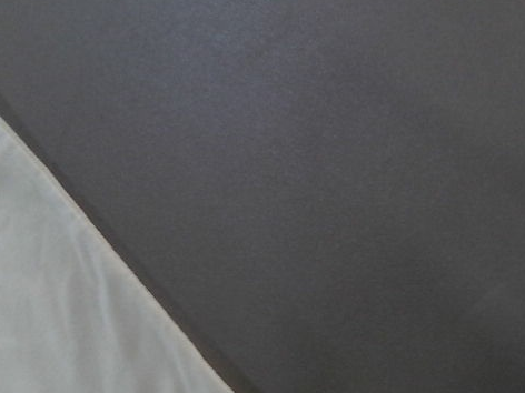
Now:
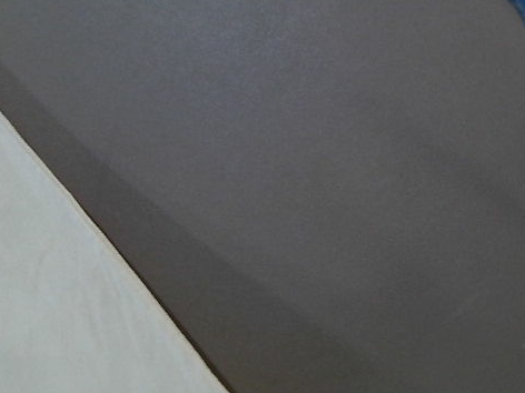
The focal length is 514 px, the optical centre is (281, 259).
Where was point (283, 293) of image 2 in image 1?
[267, 282]
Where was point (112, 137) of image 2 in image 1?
[74, 101]
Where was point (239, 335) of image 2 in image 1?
[214, 333]
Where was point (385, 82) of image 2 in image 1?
[392, 37]
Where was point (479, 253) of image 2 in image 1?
[505, 235]
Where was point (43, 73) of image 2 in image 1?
[0, 32]
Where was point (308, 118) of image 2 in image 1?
[301, 78]
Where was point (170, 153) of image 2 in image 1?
[140, 120]
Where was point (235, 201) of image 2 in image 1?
[213, 174]
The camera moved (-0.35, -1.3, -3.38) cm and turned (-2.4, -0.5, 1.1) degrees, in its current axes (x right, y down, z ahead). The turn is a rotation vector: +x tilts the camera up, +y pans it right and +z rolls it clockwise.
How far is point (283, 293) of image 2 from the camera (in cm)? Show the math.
Match in image 1: (267, 282)
Lens distortion: small
Without the rotation = (267, 282) rotated by (2.4, 0.5, -1.1) degrees = (272, 261)
Shift in y = 261 - 293 = -32 px
Pixels from centre = 261 - 259 = 2 px
Depth = (focal length · move down - pixels from centre · move ahead) / shift = (514 · (-1.3) - 2 · (-3.38)) / (-32) = (-668.2 - (-6.76)) / (-32) = -661.44 / (-32) = 20.7 cm
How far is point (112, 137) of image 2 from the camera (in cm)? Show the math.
Match in image 1: (74, 101)
Lens distortion: small
Without the rotation = (74, 101) rotated by (2.4, 0.5, -1.1) degrees = (73, 82)
Shift in y = 82 - 137 = -55 px
Pixels from centre = 82 - 259 = -177 px
Depth = (focal length · move down - pixels from centre · move ahead) / shift = (514 · (-1.3) - (-177) · (-3.38)) / (-55) = (-668.2 - 598.26) / (-55) = -1266.46 / (-55) = 23.0 cm
